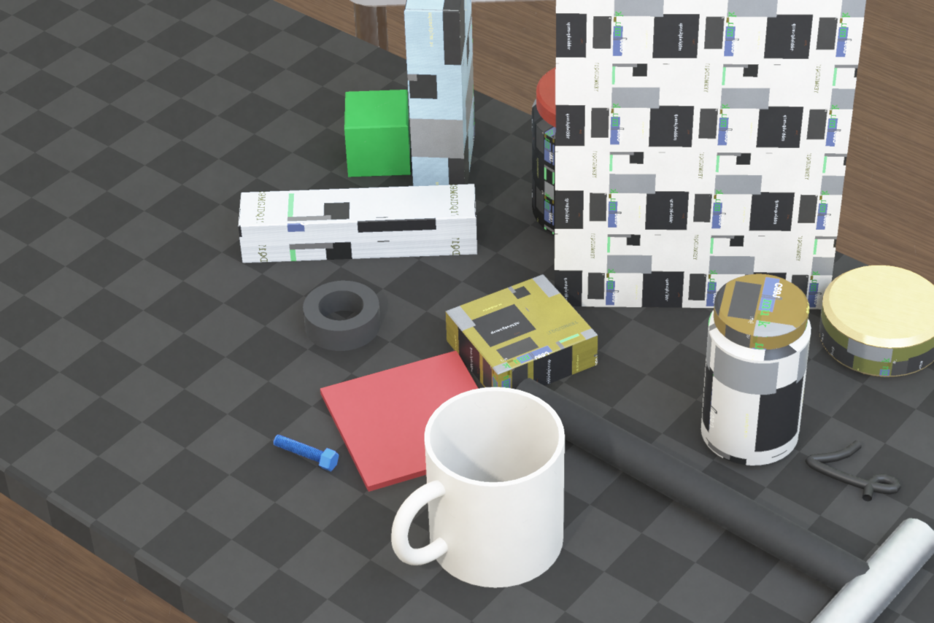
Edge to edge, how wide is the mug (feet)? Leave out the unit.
0.3

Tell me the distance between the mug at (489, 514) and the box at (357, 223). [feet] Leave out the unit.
1.1

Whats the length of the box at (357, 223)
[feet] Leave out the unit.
0.6

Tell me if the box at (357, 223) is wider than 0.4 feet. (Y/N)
N

